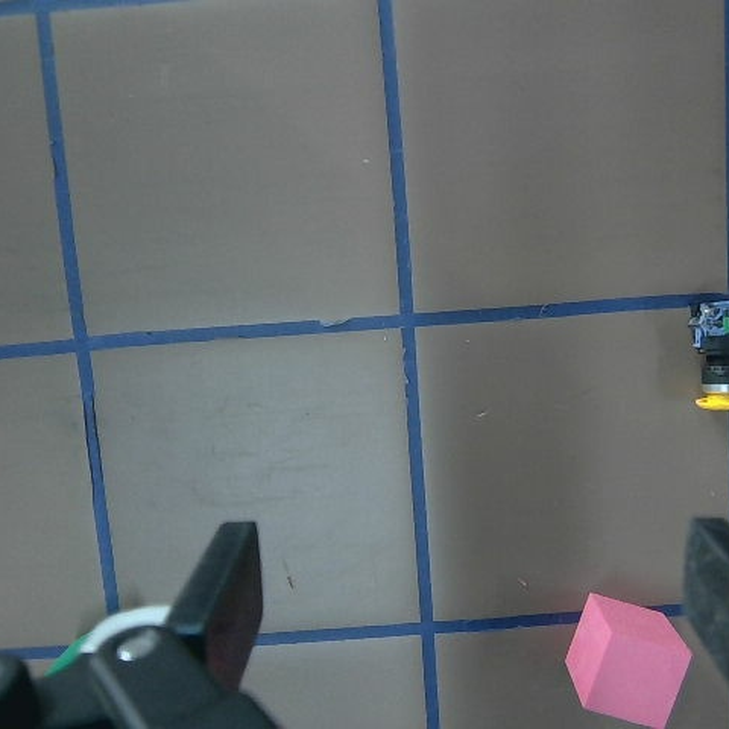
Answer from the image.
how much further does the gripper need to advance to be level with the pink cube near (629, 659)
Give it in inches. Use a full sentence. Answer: The fingertips would draw level with the pink cube near (629, 659) after a forward move of 11.1 inches.
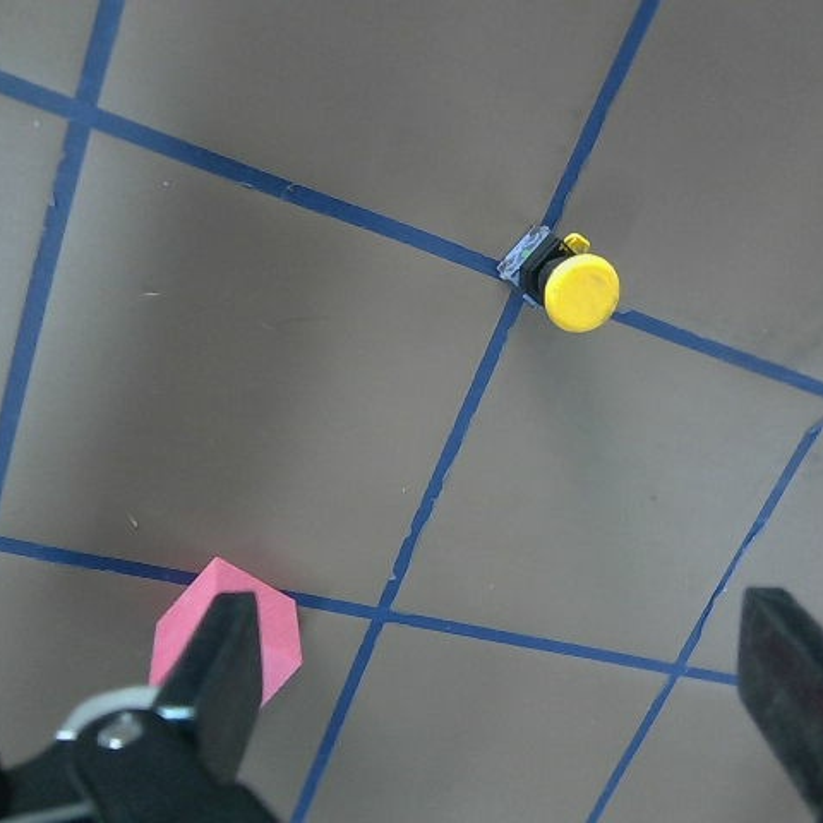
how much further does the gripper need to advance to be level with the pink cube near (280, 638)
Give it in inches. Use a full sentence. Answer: The fingertips would draw level with the pink cube near (280, 638) after a forward move of 10.5 inches.
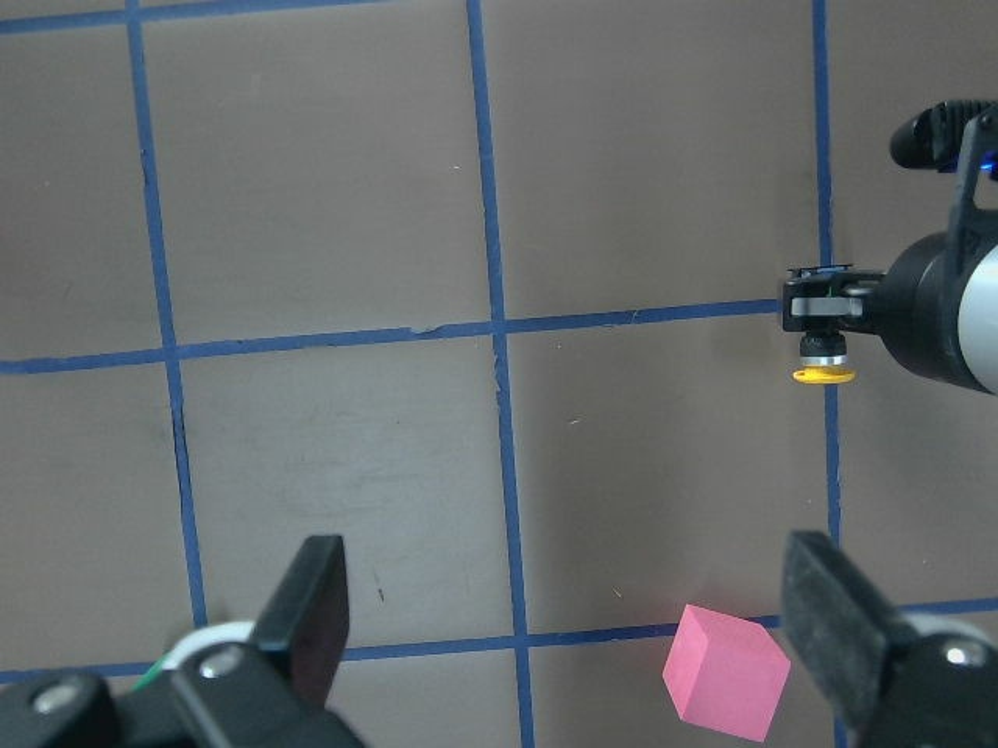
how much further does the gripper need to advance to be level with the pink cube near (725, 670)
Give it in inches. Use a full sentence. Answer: The fingertips would draw level with the pink cube near (725, 670) after a forward move of 11.3 inches.
